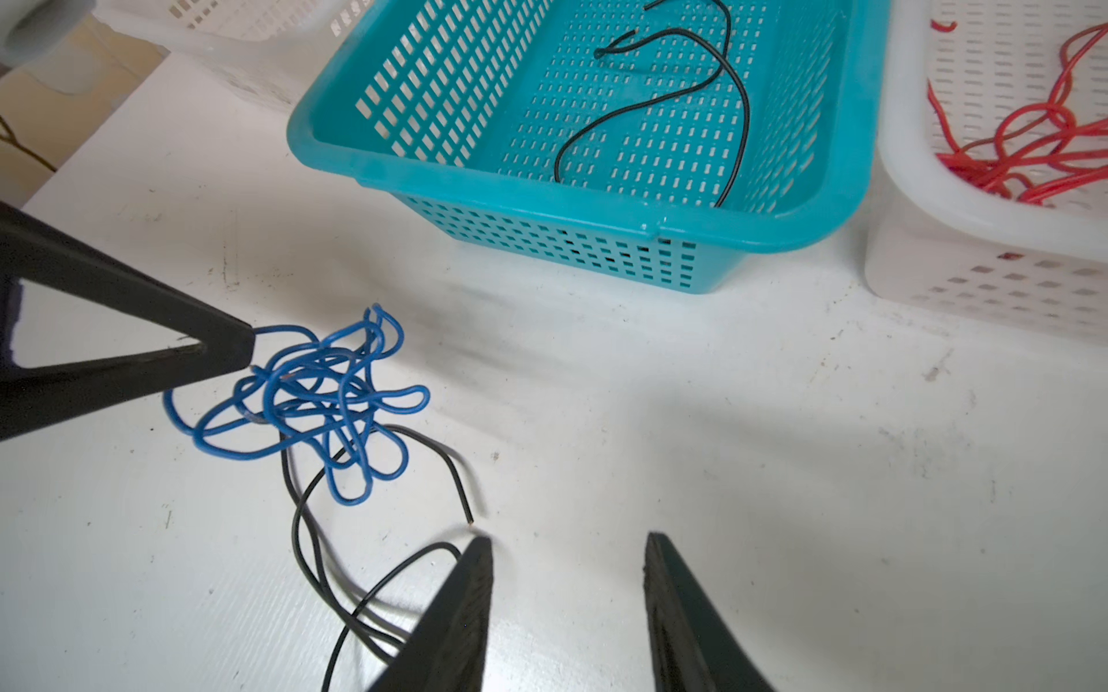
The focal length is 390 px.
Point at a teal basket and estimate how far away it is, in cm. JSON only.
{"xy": [444, 106], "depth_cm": 27.4}
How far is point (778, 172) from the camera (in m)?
0.189
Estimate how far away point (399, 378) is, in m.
0.254
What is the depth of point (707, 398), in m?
0.214
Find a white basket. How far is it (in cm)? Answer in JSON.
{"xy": [971, 253], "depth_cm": 14.9}
